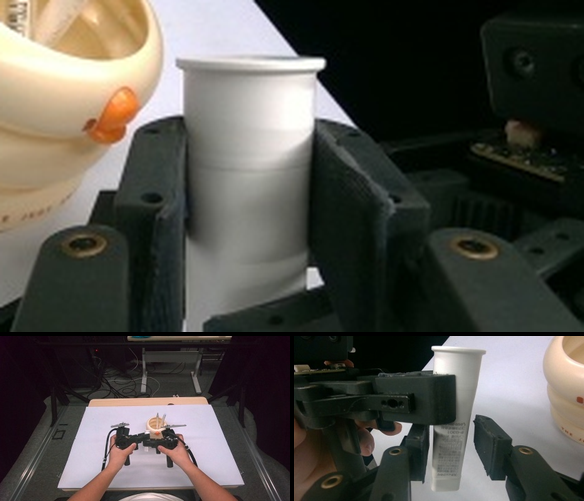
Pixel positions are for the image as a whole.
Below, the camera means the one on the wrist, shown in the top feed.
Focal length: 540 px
Camera distance of the white plastic tube at (248, 171) (meters)? Roughly is fine. Just the number.
0.09
distance camera the point at (505, 258)
Give it in meters. Roughly is fine. Just the number.
0.07
depth check: the point at (176, 1) vs the point at (50, 122), which is farther
point at (176, 1)
How far is the point at (33, 157) beyond the point at (292, 112) as seen from the camera (meters)? Roughly is fine. Just the number.
0.08
Checking: how far is the point at (50, 122) from the point at (292, 112) (meters)? Roughly is fine. Just the number.
0.10
Between the point at (493, 145) and the point at (505, 258), what's the distance (meters)? Roughly is fine. Just the number.
0.10
